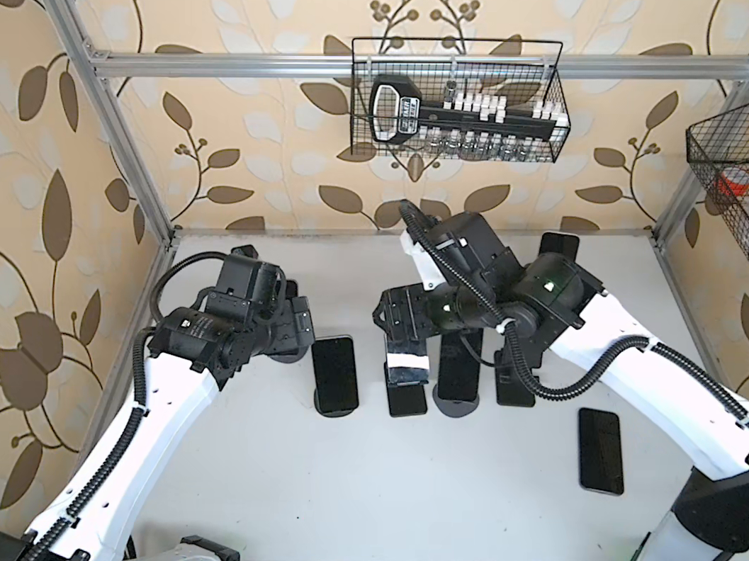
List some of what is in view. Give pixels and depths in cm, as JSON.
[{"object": "purple edged black phone", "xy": [599, 458], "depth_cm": 88.3}, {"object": "black folding phone stand", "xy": [511, 390], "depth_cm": 95.8}]
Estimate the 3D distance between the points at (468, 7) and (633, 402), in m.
0.708
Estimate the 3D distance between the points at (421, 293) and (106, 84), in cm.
76.5
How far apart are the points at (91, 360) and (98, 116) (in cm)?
46.7
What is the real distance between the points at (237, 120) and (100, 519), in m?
0.817
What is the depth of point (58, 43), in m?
0.894
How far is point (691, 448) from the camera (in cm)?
45.1
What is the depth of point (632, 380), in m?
0.458
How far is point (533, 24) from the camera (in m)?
0.889
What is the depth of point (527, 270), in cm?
50.5
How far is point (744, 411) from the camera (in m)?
0.429
